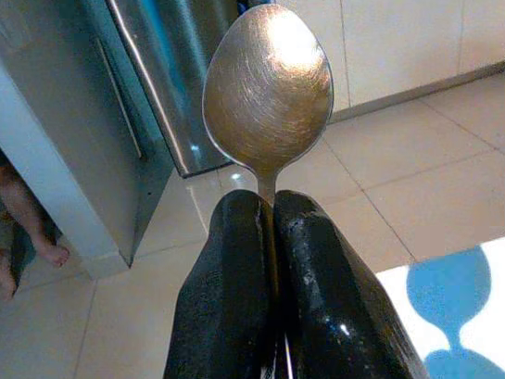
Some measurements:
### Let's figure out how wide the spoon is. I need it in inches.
About 2 inches.

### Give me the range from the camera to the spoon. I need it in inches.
About 5 inches.

